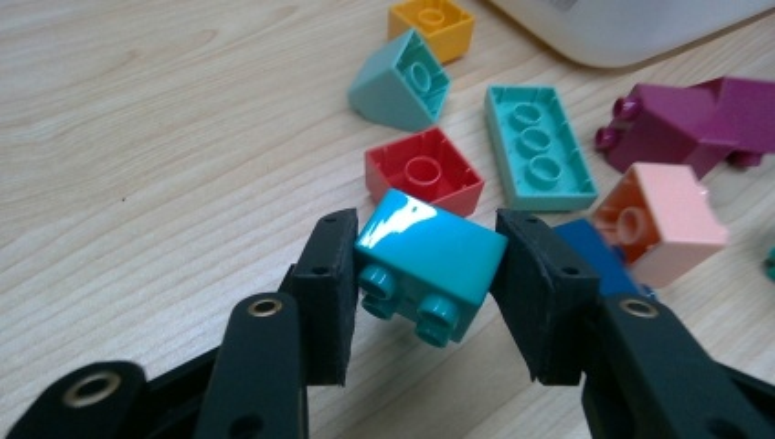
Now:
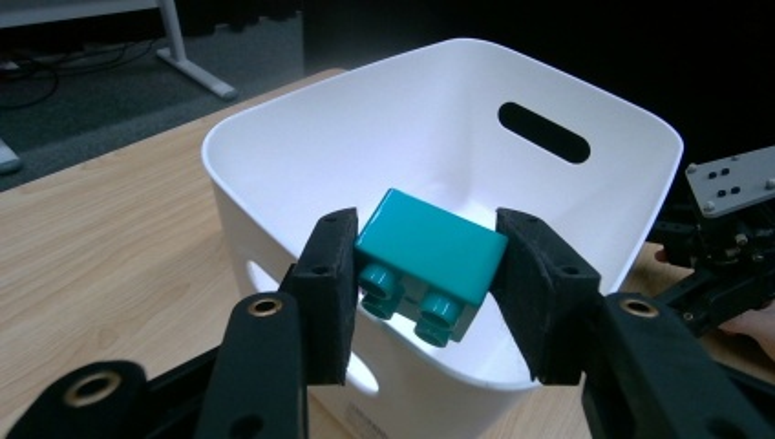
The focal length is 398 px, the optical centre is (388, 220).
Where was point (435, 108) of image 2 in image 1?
out of view
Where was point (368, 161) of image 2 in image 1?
out of view
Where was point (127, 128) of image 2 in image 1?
out of view
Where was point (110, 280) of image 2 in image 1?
out of view
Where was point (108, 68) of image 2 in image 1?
out of view
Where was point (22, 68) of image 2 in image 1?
out of view
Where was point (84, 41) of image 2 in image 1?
out of view
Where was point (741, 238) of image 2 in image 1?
out of view
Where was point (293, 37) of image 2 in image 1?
out of view
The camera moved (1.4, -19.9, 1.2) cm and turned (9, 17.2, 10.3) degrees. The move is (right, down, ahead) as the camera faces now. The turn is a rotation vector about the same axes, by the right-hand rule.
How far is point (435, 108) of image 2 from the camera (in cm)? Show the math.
Match in image 1: out of view, so can't triangulate
Estimated depth ≈ 34.0 cm
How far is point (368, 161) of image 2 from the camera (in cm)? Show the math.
Match in image 1: out of view, so can't triangulate
Estimated depth ≈ 31.0 cm
